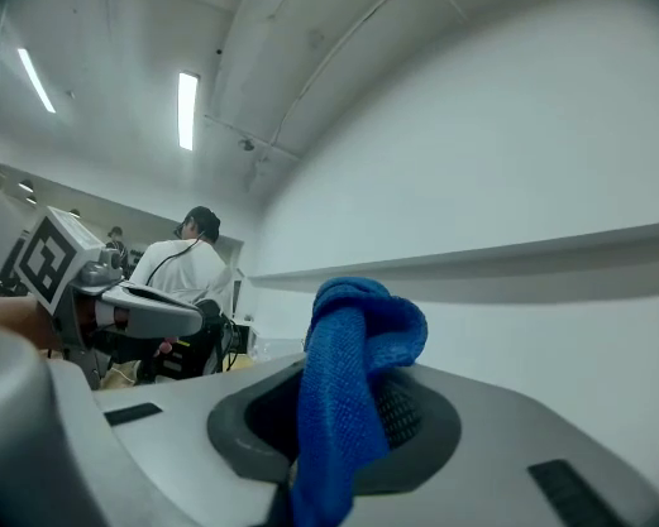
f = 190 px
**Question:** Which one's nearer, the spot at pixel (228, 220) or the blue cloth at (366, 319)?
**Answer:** The blue cloth at (366, 319).

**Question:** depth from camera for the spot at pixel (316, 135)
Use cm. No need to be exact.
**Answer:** 186 centimeters.

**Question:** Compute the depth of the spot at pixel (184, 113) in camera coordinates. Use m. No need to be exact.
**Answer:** 1.34 meters.

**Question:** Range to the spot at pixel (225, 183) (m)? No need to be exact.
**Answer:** 3.07 meters.

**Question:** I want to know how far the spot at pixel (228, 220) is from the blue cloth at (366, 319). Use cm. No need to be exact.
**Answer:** 363 centimeters.

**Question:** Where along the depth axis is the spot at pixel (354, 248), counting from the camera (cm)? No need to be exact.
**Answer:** 95 centimeters.

